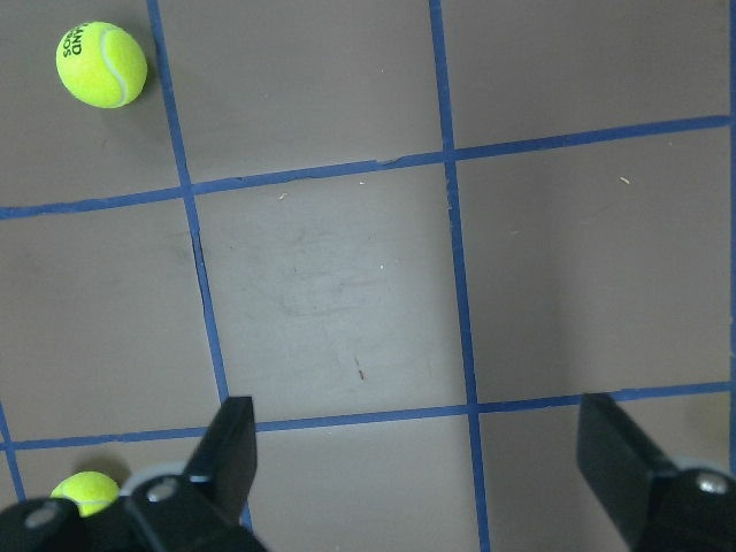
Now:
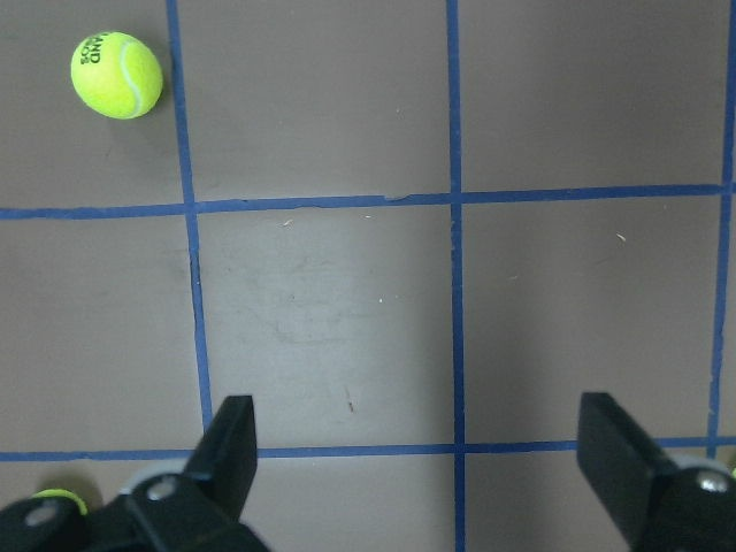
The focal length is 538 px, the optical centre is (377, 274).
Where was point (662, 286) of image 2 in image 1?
[673, 229]
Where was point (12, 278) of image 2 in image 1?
[27, 274]
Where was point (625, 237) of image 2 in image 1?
[628, 180]
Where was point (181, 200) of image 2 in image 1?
[177, 184]
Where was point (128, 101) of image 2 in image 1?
[114, 90]
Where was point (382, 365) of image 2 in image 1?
[389, 331]
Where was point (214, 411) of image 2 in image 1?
[230, 387]
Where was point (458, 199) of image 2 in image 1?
[451, 157]
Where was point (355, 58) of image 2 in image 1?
[334, 22]
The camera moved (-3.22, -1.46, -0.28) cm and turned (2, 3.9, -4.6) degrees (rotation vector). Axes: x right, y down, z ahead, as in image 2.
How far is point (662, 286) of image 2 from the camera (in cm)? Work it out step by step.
Same point in image 1: (673, 229)
Lens distortion: small
Without the rotation = (673, 229) rotated by (-2, -3.9, 4.6) degrees = (628, 271)
Parallax in x = 628 - 662 = -34 px
Pixels from centre = 628 - 377 = 251 px
Depth = (focal length · move right - pixels from centre · move ahead) / parallax = (538 · (-3.22) - 251 · (-0.28)) / (-34) = (-1732.36 - (-70.28)) / (-34) = -1662.08 / (-34) = 48.9 cm
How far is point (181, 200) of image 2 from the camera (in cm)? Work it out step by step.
Same point in image 1: (177, 184)
Lens distortion: small
Without the rotation = (177, 184) rotated by (-2, -3.9, 4.6) degrees = (143, 183)
Parallax in x = 143 - 181 = -38 px
Pixels from centre = 143 - 377 = -234 px
Depth = (focal length · move right - pixels from centre · move ahead) / parallax = (538 · (-3.22) - (-234) · (-0.28)) / (-38) = (-1732.36 - 65.52) / (-38) = -1797.88 / (-38) = 47.3 cm
